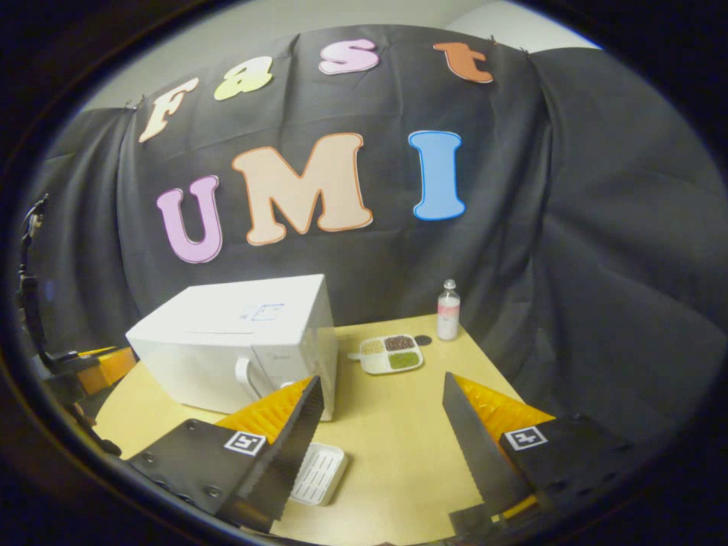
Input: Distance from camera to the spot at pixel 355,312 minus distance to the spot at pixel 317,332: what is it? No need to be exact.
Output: 0.33 m
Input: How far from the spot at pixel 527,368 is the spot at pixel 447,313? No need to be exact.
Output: 0.64 m
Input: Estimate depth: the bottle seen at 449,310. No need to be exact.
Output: 0.60 m
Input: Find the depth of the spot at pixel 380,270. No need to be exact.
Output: 0.72 m
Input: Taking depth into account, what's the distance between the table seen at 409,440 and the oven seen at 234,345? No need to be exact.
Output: 0.35 m
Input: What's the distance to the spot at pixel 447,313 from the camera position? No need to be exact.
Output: 0.61 m
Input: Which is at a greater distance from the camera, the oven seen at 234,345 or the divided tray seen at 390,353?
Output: the divided tray
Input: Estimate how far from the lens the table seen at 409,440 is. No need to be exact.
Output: 0.34 m
